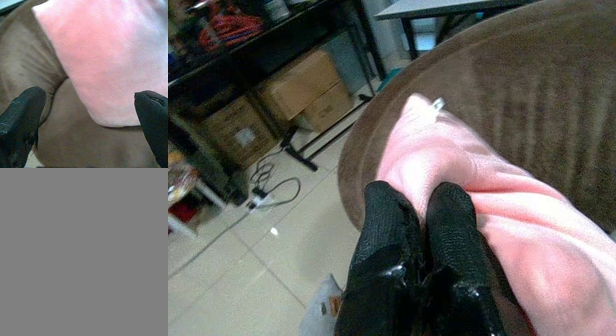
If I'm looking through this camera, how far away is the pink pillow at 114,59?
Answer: About 30.0 cm.
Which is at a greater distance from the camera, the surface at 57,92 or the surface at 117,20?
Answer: The surface at 57,92.
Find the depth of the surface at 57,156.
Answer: About 48.9 cm.
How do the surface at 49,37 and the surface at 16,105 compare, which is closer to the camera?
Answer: The surface at 16,105.
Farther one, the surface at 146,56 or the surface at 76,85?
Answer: The surface at 76,85.
